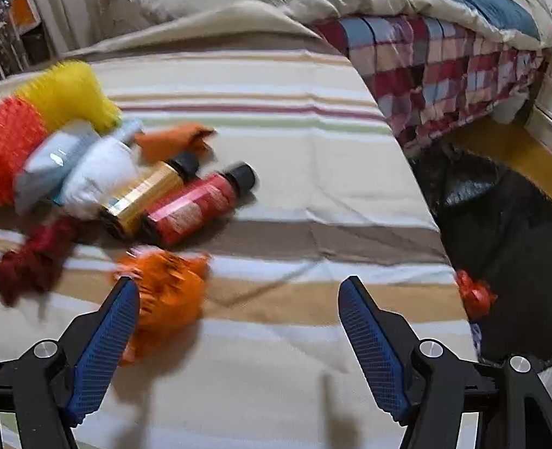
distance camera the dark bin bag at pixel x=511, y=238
13.6 inches.

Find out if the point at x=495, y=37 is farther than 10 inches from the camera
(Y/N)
Y.

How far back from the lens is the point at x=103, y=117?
9.3 inches.

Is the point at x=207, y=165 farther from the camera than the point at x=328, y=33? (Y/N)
N.

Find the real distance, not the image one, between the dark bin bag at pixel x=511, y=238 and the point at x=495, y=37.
29.6 inches.

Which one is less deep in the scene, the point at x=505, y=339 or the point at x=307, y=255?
The point at x=307, y=255.

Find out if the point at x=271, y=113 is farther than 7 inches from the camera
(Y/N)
Y.

